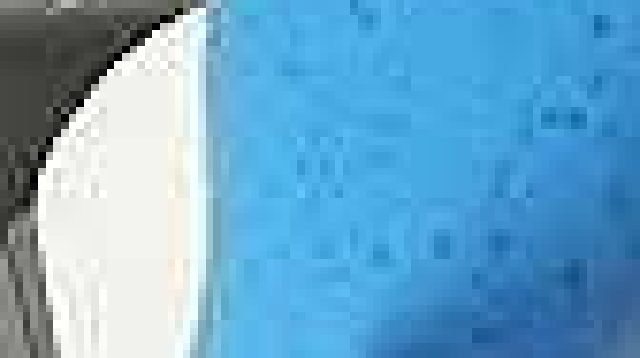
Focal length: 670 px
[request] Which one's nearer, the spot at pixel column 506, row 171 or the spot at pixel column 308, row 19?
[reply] The spot at pixel column 506, row 171.
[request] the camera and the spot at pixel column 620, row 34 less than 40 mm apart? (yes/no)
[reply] No.
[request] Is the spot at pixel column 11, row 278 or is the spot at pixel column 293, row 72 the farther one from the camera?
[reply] The spot at pixel column 11, row 278.
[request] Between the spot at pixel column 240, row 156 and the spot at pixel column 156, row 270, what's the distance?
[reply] 184 mm.
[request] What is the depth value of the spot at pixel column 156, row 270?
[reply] 316 mm.
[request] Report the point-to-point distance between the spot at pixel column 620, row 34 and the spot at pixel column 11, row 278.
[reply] 516 mm.
